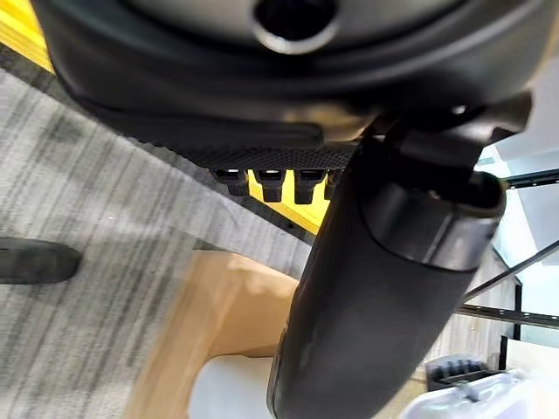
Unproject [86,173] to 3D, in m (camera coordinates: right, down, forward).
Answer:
(-0.350, -0.084, 0.453)

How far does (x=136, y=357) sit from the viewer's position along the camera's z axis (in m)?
0.483

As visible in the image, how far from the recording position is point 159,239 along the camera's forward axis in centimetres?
52.1

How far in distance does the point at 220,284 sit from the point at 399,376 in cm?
36.6

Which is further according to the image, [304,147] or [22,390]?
[22,390]

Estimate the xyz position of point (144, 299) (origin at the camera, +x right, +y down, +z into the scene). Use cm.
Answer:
(-27.5, 14.6, 49.9)

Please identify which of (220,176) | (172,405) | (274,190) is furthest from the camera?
(172,405)

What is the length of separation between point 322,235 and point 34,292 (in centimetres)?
53.8

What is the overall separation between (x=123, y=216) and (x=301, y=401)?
513 millimetres

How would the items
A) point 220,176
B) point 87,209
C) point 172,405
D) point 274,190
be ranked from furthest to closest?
point 87,209 → point 172,405 → point 274,190 → point 220,176

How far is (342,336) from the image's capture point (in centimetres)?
6.9

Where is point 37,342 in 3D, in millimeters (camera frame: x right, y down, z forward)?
(-393, 186, 405)

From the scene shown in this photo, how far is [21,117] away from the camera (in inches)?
15.78

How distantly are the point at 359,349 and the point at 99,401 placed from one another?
0.578 m

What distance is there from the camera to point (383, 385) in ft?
0.242

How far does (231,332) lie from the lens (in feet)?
1.316

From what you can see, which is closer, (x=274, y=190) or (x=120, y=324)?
(x=274, y=190)

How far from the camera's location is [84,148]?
0.452 metres

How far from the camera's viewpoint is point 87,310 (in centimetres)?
44.8

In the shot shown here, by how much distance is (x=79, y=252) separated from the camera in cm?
44.5

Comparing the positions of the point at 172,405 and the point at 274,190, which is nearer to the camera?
the point at 274,190

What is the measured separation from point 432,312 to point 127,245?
1.770ft

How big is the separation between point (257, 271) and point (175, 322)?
0.167 meters
